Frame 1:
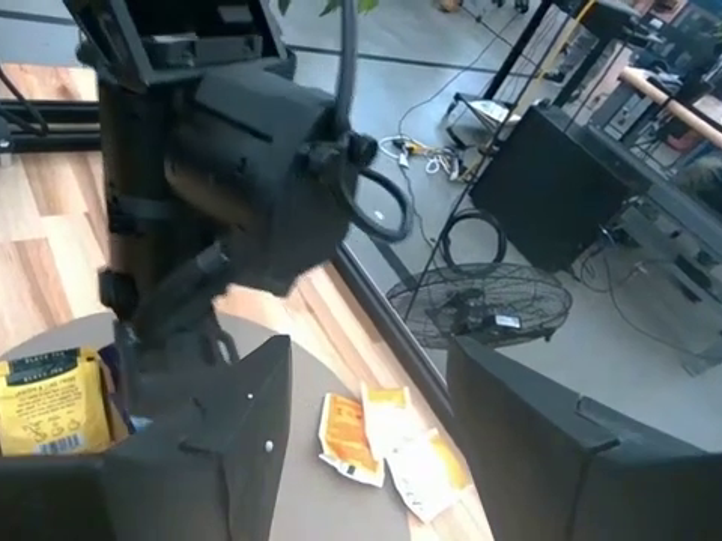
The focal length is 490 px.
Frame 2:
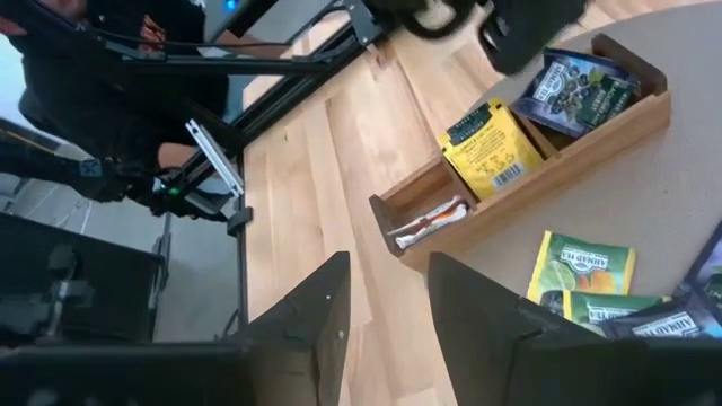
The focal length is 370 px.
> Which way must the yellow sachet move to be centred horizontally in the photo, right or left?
Left
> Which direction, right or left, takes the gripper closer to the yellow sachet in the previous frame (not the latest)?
Left
